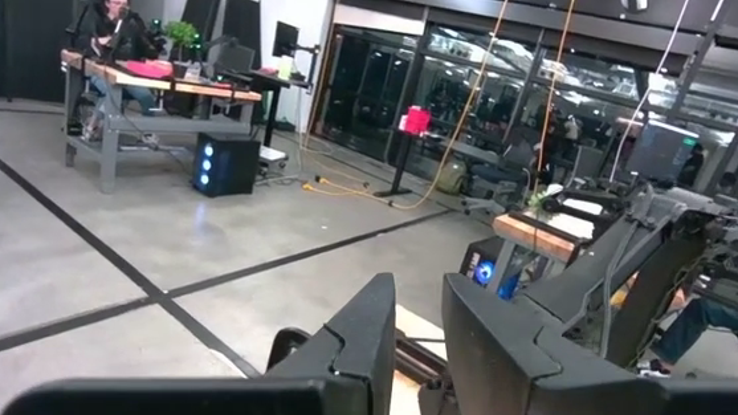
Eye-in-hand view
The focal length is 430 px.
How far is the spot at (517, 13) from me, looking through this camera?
Approx. 461cm.
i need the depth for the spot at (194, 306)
Approx. 218cm.
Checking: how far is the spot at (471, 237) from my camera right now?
Approx. 427cm.
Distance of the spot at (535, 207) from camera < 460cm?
Yes.
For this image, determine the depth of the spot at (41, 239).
Approx. 243cm.
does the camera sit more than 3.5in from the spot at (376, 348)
No.
